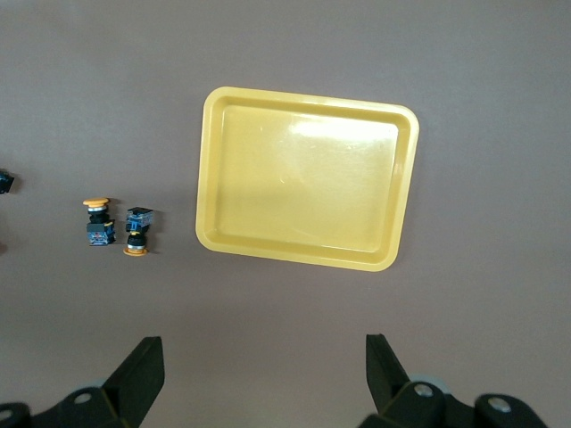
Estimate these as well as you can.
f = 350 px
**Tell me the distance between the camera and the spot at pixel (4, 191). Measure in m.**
0.605

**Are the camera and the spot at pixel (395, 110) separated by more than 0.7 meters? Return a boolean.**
false

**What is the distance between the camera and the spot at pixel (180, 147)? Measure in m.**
0.580

